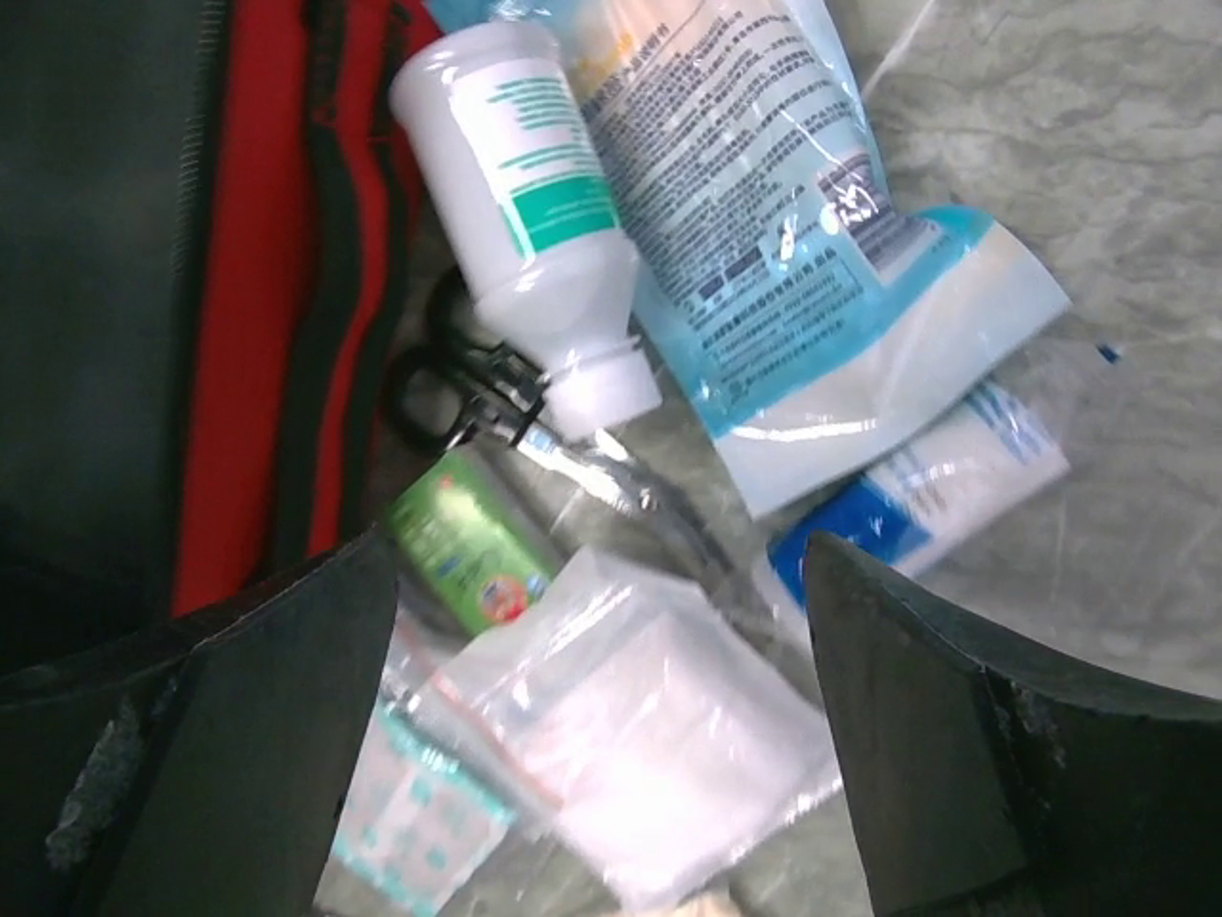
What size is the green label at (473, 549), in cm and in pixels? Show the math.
True size ≈ 5.1 cm
Endpoints: (415, 485), (526, 609)
Apparent size = sqrt((526 - 415)^2 + (609 - 485)^2) = 166 px
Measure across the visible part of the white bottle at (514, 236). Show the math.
True size ≈ 4.1 cm
Endpoints: (459, 258), (611, 200)
Apparent size = sqrt((611 - 459)^2 + (258 - 200)^2) = 163 px
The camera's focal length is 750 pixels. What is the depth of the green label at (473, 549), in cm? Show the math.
Depth = focal length * true size / apparent size = 750 * 5.1 / 166 = 23.0 cm
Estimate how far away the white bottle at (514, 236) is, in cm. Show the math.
Depth = focal length * true size / apparent size = 750 * 4.1 / 163 = 18.9 cm
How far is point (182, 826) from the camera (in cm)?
7.9
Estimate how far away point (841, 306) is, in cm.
18.9
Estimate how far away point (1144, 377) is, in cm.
19.5
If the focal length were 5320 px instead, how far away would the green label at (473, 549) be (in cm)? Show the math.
Depth = focal length * true size / apparent size = 5320 * 5.1 / 166 = 163.4 cm
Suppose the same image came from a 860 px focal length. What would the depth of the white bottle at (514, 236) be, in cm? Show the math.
Depth = focal length * true size / apparent size = 860 * 4.1 / 163 = 21.6 cm
